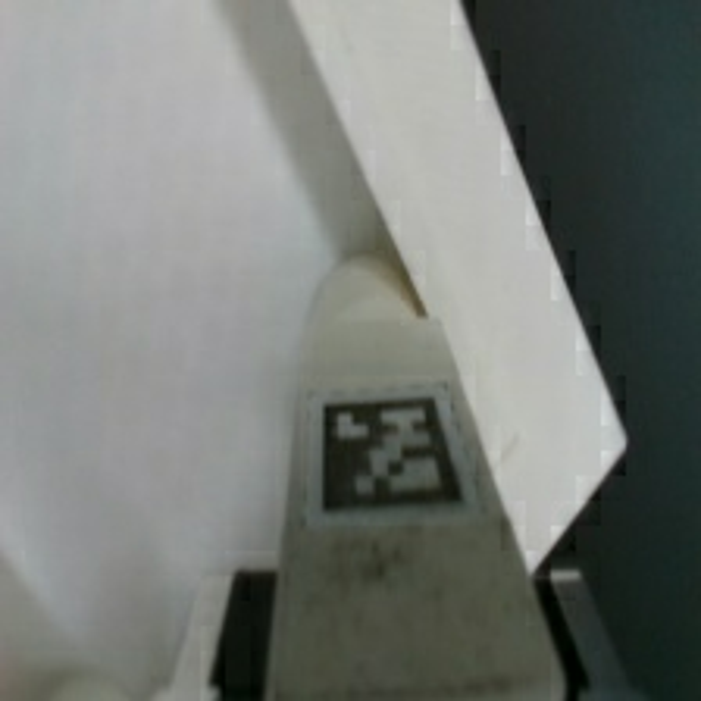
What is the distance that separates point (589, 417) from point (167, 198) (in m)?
0.112

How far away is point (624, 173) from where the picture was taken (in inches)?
5.40

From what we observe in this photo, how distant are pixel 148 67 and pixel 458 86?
0.251ft

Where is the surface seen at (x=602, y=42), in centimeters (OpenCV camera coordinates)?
(6.5, -4.5, 13.0)

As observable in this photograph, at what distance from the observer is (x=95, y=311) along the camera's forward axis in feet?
0.443

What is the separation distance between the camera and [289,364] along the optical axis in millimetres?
140

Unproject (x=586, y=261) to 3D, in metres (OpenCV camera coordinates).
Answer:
(0.066, -0.013, 0.141)

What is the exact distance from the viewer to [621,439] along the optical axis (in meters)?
0.123

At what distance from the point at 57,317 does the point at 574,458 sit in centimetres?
13.7

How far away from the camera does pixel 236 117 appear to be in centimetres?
12.7

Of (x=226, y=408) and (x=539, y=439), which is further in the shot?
(x=226, y=408)

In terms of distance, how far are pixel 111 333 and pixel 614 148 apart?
0.141 m

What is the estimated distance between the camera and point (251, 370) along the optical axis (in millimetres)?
140

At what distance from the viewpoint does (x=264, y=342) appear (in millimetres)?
139

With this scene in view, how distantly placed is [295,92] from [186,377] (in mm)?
54

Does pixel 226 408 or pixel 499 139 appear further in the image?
pixel 226 408

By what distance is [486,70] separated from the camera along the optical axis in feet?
0.427

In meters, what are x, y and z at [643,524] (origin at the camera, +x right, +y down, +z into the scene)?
(0.092, 0.032, 0.158)

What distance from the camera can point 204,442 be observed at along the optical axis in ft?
0.471

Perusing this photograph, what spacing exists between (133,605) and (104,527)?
0.054ft
